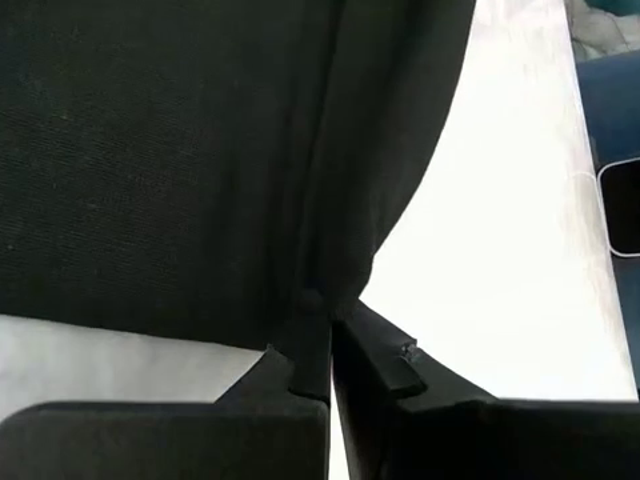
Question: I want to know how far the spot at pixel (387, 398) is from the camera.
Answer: Roughly 6.1cm

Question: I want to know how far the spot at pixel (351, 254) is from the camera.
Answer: Roughly 12.2cm

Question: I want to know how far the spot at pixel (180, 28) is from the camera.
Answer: Roughly 10.6cm

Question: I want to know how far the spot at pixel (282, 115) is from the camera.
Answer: Roughly 12.2cm

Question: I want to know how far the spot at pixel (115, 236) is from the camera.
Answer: Roughly 9.4cm

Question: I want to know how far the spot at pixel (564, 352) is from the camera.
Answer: Roughly 17.8cm

